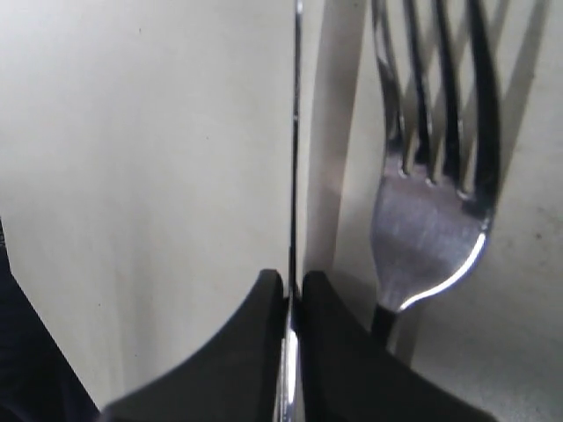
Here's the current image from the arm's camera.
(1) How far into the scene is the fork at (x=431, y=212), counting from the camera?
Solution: 0.094 meters
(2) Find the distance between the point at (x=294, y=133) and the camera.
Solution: 0.121 meters
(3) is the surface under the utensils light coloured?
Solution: yes, pale off-white
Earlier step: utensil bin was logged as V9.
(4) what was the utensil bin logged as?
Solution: V9
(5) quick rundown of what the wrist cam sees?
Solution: A metal fork lies on a pale surface at the right, tines toward the top. A thin shiny metal utensil seen edge-on runs down the middle, between the dark gripper fingers at the bottom. There's a dark area at the lower left edge.
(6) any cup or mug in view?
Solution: No, there's no cup or mug in the photo.
